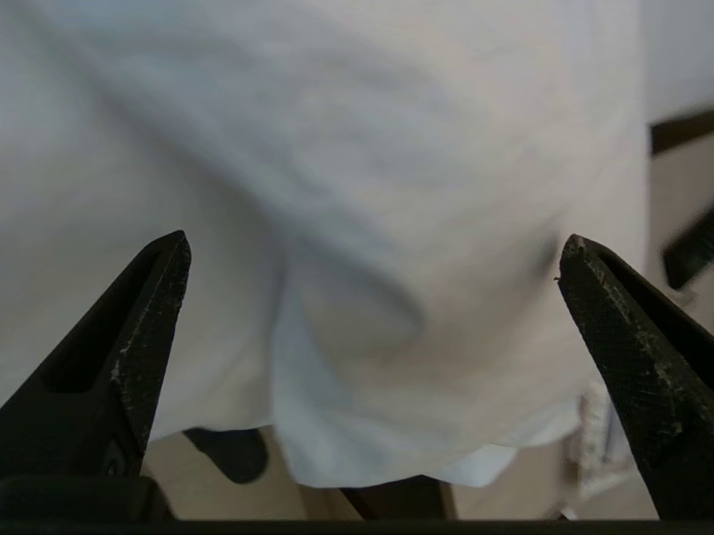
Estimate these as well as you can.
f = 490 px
1. distance from camera to the floor seen at [703, 184]? I need it in cm.
55.5
2. Find the distance between the surface at [484, 365] and the camera. I need it in cm.
16.1
3. What's the straight distance from the surface at [477, 153] over to the floor seen at [703, 184]? I need it in cm.
57.6
4. How far do you reckon the surface at [545, 34] is from the surface at [387, 176]? I need it in cm.
5.7
5. Distance, the surface at [514, 325] to the surface at [404, 183]? I need it in cm.
6.7
6. depth from camera for the surface at [404, 183]
I need it in cm.
11.3
